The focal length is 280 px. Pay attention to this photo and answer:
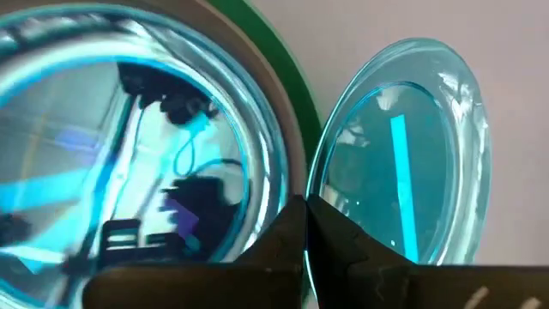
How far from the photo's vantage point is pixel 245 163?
14.5 cm

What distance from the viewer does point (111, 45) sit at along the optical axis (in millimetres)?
127

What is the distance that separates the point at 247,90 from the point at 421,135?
0.10m

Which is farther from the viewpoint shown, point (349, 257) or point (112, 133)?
point (112, 133)

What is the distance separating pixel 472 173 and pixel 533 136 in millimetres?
150

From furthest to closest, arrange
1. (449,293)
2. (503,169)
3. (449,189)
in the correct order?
(503,169) → (449,189) → (449,293)

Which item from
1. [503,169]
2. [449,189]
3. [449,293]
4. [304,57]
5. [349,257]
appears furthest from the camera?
[503,169]

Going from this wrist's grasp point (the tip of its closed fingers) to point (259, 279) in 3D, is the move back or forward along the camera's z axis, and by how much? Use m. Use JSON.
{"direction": "back", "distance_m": 0.075}

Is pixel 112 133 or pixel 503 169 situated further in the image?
pixel 503 169

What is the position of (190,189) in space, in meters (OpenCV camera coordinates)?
(-0.043, 0.016, 0.138)

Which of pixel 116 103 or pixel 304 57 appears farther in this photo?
pixel 304 57

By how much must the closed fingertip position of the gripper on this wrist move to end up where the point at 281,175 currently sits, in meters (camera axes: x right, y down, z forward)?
(-0.008, -0.009, 0.037)

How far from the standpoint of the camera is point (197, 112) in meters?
0.14

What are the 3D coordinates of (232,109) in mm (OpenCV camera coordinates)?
(-23, -25, 143)

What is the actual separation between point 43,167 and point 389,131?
0.539 feet

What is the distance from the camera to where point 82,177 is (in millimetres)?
126

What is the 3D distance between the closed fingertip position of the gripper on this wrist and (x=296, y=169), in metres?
0.04

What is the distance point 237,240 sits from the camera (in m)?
0.14

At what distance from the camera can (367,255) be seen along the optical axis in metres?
0.06

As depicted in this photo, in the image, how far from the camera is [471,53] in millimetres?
240

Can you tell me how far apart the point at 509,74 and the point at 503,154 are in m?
0.08

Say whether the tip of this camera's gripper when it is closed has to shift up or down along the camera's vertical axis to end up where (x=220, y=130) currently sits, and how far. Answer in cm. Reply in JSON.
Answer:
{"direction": "up", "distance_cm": 3.3}

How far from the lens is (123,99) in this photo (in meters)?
0.13

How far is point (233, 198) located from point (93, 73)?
8.8 cm

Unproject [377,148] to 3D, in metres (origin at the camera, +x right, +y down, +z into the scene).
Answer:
(0.052, -0.005, 0.142)

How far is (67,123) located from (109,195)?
0.04 metres

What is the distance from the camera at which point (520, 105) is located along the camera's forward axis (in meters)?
0.25
